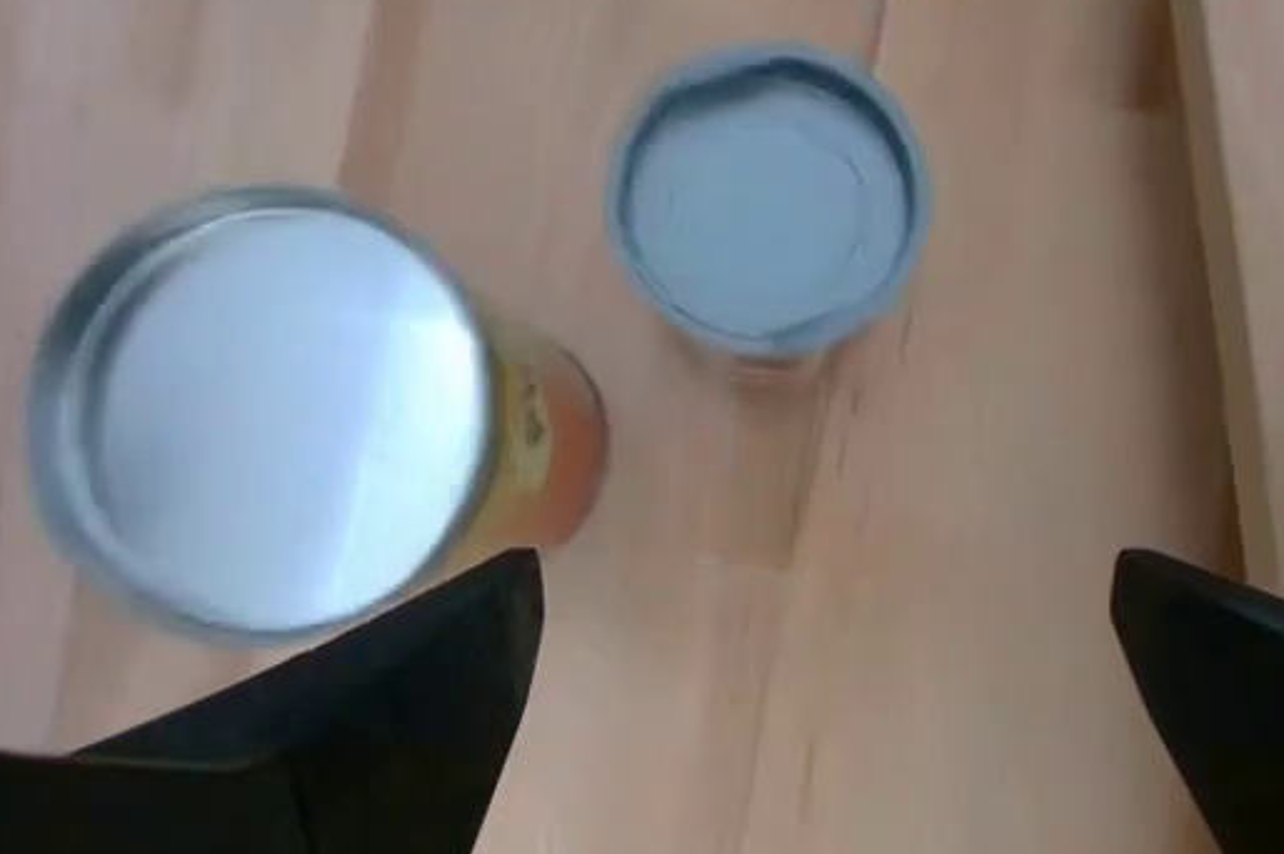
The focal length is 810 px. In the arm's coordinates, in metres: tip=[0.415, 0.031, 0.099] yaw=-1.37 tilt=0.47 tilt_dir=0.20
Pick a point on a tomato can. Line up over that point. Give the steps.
Tomato can: at (311, 435)
Going straight down, the gripper lands at: (804, 552)
Offset right in the picture ≈ -0.078 m
Offset up in the picture ≈ 0.020 m
Picture right, in the arm's axes = (cos(yaw), sin(yaw)) = (cos(-1.37), sin(-1.37)) = (0.199, -0.980)
Picture up, in the arm's axes = (-sin(yaw), cos(yaw)) = (0.980, 0.199)
Move = offset right * picture right + offset up * picture up = -0.078 * (0.199, -0.980) + 0.020 * (0.980, 0.199) = (0.004, 0.080) m
New position = tip + move = (0.415, 0.031) + (0.004, 0.080) = (0.419, 0.111) m
Length of the move = sqrt(0.004^2 + 0.080^2) = 0.080 m
Lined up already (within 0.02 m)? 0.080 >= 0.02, so no
